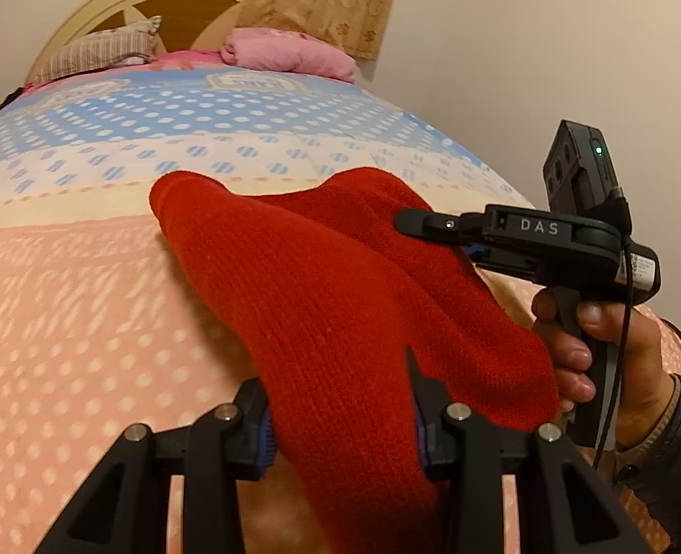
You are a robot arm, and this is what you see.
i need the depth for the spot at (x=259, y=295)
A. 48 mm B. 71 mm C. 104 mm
C.
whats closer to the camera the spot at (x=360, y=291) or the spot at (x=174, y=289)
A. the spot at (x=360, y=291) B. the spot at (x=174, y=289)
A.
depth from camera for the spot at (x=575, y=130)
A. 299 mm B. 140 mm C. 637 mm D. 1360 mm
B.
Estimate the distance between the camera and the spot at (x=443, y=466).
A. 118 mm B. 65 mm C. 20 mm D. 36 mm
B.
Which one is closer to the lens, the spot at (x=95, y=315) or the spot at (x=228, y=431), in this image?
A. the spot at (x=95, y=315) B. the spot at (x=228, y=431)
B.
